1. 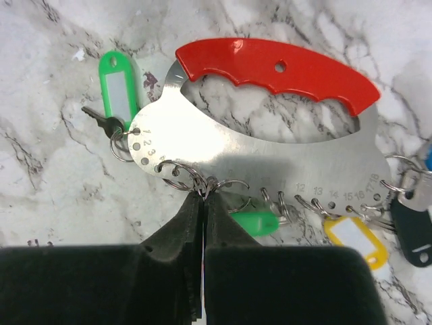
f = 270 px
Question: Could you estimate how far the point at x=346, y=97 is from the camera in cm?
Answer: 14.9 cm.

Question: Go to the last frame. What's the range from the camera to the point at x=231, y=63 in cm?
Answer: 14.8 cm.

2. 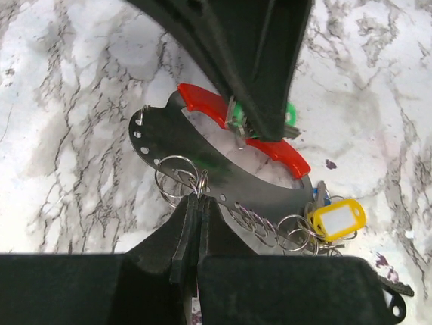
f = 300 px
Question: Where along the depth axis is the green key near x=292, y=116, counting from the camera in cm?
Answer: 18.4 cm.

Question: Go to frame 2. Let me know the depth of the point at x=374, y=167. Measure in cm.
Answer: 24.2 cm.

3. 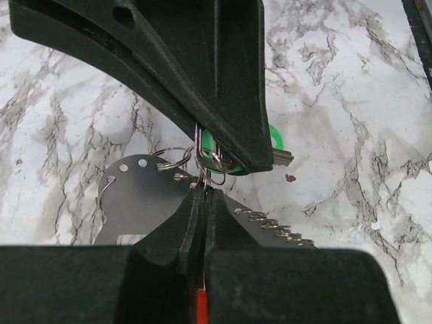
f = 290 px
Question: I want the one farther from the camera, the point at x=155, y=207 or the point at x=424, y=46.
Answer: The point at x=424, y=46.

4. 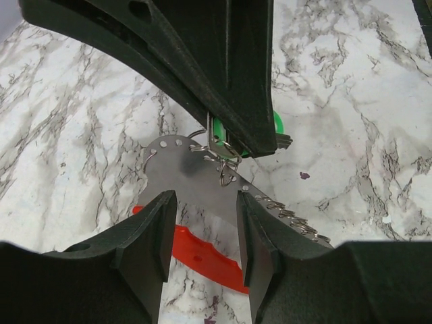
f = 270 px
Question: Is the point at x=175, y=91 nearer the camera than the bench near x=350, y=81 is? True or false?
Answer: True.

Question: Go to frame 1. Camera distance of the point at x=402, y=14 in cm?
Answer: 14.7 cm.

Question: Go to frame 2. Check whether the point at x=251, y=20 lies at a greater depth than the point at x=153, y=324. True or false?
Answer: True.

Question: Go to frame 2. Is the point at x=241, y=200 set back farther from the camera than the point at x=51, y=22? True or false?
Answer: False.

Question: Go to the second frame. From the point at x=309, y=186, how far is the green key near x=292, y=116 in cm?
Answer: 6.3 cm.

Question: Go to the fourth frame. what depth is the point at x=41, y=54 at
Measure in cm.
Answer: 46.3 cm.

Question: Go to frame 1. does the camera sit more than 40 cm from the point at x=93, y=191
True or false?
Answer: False.

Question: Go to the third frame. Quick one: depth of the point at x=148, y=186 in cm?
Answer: 15.3 cm.

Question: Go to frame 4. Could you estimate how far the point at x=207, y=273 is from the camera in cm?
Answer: 19.7 cm.

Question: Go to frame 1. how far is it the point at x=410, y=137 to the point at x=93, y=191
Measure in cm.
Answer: 20.3 cm.

